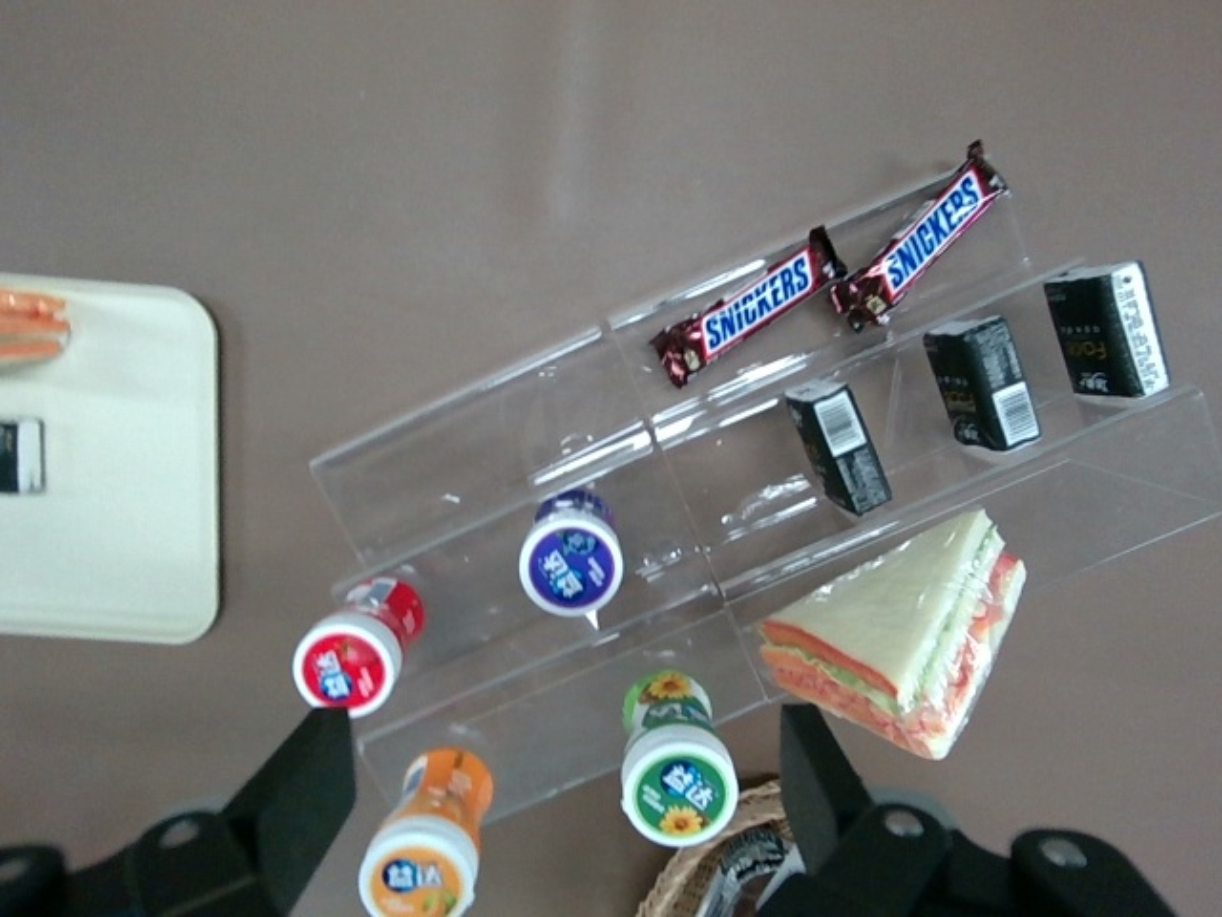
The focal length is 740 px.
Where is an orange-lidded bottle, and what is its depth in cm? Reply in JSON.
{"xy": [424, 860], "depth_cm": 34.8}
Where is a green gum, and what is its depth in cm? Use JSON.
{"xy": [680, 784], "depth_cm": 34.8}
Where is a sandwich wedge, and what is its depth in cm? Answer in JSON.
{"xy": [898, 640], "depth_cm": 33.7}
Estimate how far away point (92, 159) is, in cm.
51.8
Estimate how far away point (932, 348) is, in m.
0.450
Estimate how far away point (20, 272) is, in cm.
52.8
